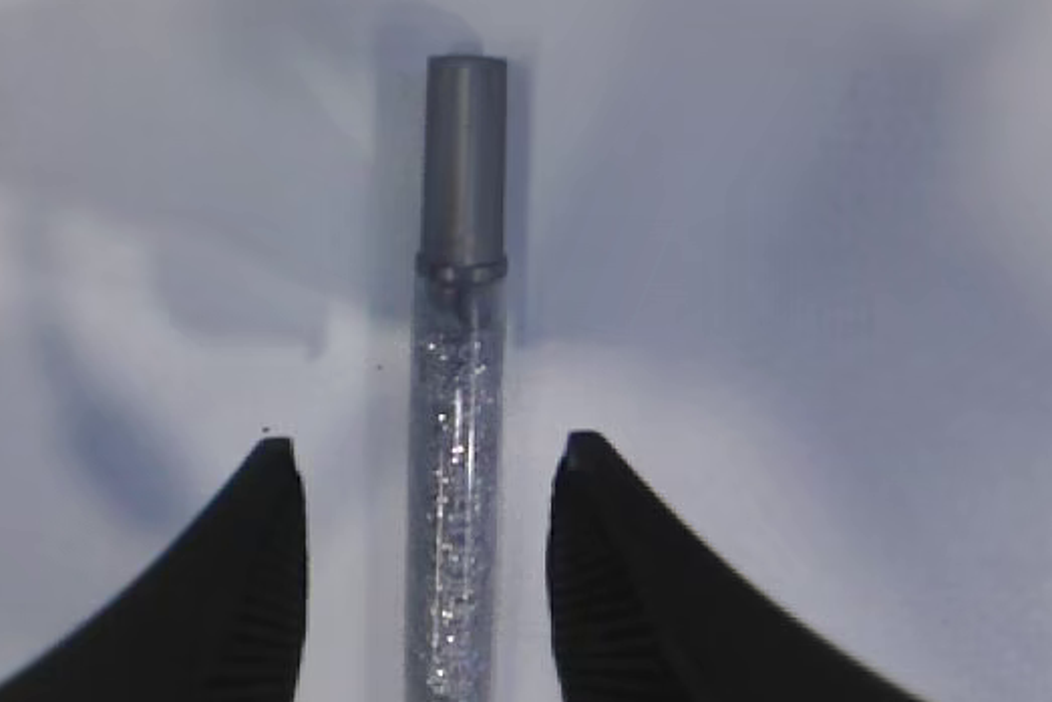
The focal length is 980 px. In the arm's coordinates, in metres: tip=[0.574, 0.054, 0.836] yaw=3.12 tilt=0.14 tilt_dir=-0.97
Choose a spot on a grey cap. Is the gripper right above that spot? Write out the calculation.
Grey cap: at (465, 169)
Where the gripper would land: (432, 364)
Gap right in the image ≈ 0.004 m
Gap up in the image ≈ 0.029 m
Image right, in the arm's axes = (cos(yaw), sin(yaw)) = (cos(3.12), sin(3.12)) = (-1.000, 0.022)
Image up, in the arm's axes = (-sin(yaw), cos(yaw)) = (-0.022, -1.000)
Move = gap right × image right + gap up × image up = 0.004 × (-1.000, 0.022) + 0.029 × (-0.022, -1.000) = (-0.005, -0.029) m
New position = tip + move = (0.574, 0.054) + (-0.005, -0.029) = (0.569, 0.025) m
Length of the move = √((-0.005)² + (-0.029)²) = 0.029 m
Lined up (within 0.02 m)? 0.029 ≥ 0.02, so no
